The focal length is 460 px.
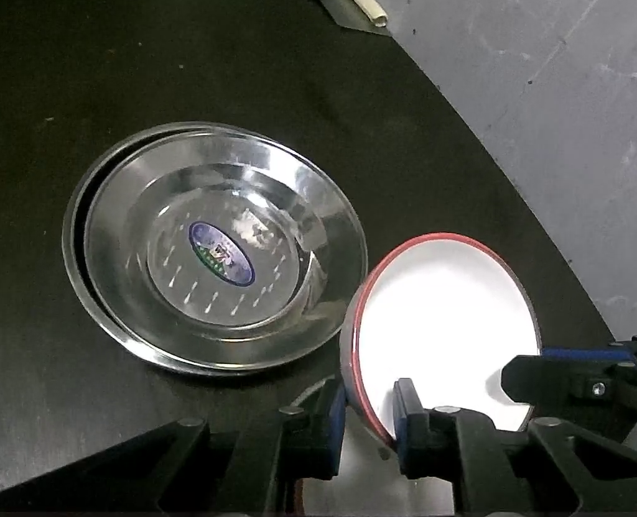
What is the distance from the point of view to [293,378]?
0.25m

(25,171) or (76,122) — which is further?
(76,122)

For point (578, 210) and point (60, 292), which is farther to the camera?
point (578, 210)

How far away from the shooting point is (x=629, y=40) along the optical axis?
0.31 m

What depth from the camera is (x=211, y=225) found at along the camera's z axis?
10.86 inches

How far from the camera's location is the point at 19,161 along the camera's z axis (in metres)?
0.26

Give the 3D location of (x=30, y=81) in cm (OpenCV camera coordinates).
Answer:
(-23.1, -14.0, 29.7)

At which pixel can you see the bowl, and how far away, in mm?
(445,322), 187 mm

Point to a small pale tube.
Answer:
(364, 3)

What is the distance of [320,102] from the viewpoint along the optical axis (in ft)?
1.30

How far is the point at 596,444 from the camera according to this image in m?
0.08

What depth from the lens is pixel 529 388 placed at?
0.551 feet

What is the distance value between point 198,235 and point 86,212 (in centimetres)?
6.9

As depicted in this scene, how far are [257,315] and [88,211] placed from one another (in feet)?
0.36

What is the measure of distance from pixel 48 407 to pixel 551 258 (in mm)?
418

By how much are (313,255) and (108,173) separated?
5.20 inches

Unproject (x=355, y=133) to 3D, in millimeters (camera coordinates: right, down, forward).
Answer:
(30, -108, 391)

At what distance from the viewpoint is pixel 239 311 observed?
252 mm

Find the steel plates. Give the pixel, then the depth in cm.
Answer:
[216,274], 26.0 cm

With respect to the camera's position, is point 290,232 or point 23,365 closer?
point 23,365
